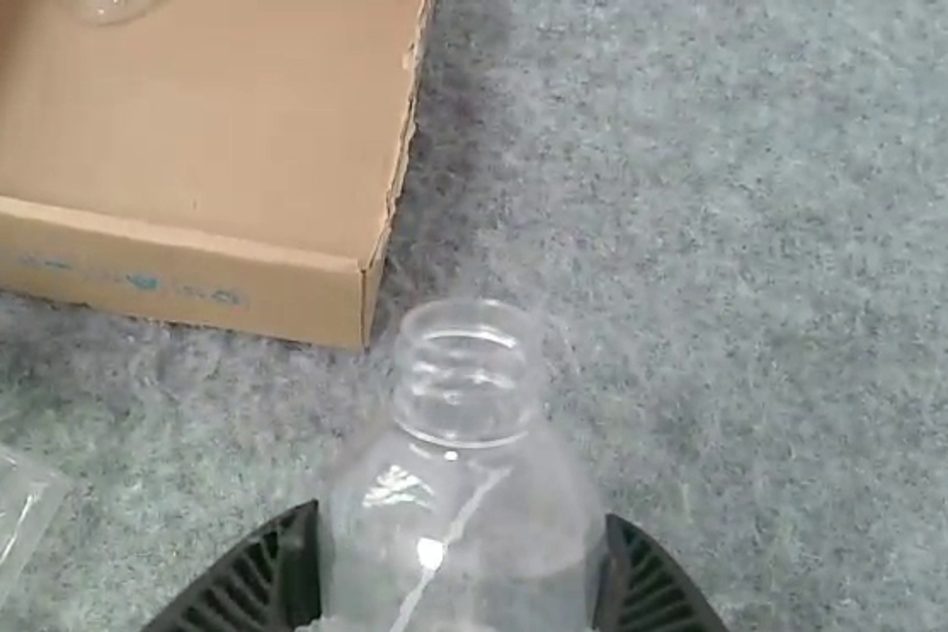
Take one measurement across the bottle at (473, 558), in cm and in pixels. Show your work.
Physical size ≈ 4.5 cm
Edge pixels: (320, 558), (599, 558)
Apparent size = 599 - 320 = 279 px
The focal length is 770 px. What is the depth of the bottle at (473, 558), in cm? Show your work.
Distance = focal length * physical size / apparent size = 770 * 4.5 / 279 = 12.4 cm
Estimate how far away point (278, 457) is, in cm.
23.2
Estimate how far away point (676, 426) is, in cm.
24.1
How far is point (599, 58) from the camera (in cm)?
28.6
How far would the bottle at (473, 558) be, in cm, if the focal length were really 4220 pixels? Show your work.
Distance = focal length * physical size / apparent size = 4220 * 4.5 / 279 = 68.1 cm
